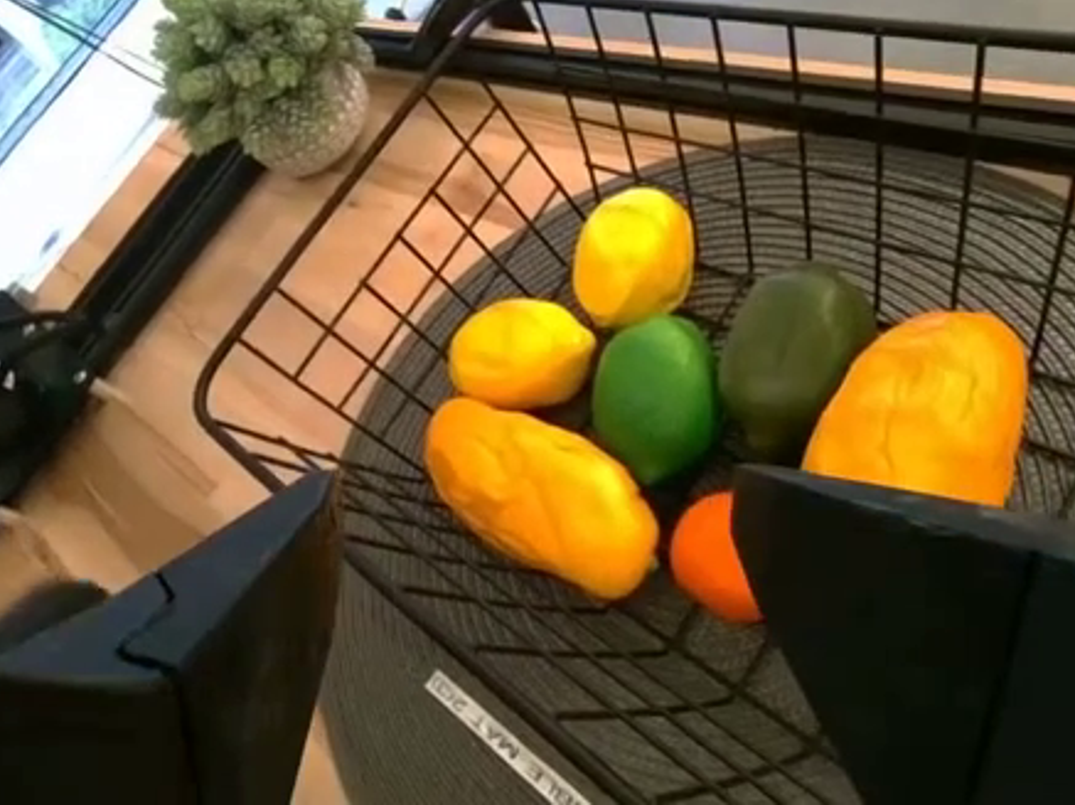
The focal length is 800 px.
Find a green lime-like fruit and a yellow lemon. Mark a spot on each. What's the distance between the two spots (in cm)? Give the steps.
Green lime-like fruit: pixel (653, 400), depth ≈ 30.8 cm
Yellow lemon: pixel (635, 237), depth ≈ 34.4 cm
Difference in the image plane ≈ 6.8 cm
Depth difference = 34.4 - 30.8 = 3.6 cm
Total distance = √(difference in the image plane² + depth difference²) = √(6.8² + 3.6²) = 7.7 cm
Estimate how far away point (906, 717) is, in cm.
7.3
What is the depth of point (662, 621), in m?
0.308
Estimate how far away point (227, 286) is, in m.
0.560
